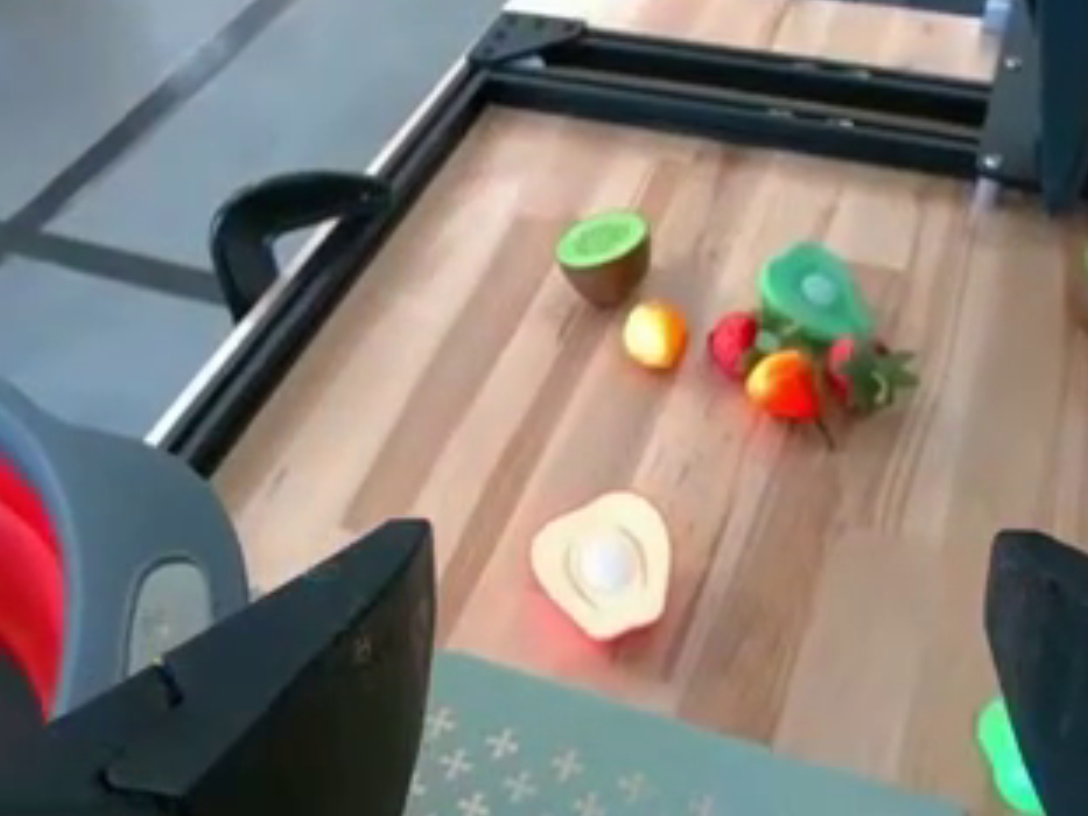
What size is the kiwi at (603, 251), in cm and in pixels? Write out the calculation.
Real span ~ 4.7 cm
Endpoints: (603, 215), (603, 306)
Span in the image = 306 - 215 = 91 px
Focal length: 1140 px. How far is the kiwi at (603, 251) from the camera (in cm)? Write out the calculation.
Distance from the camera = focal length * real span / span in the image = 1140 * 4.7 / 91 = 58.9 cm
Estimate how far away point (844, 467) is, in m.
0.504
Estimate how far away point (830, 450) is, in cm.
51.3
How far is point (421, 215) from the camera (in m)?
0.647
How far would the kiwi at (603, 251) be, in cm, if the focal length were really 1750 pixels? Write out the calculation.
Distance from the camera = focal length * real span / span in the image = 1750 * 4.7 / 91 = 90.4 cm
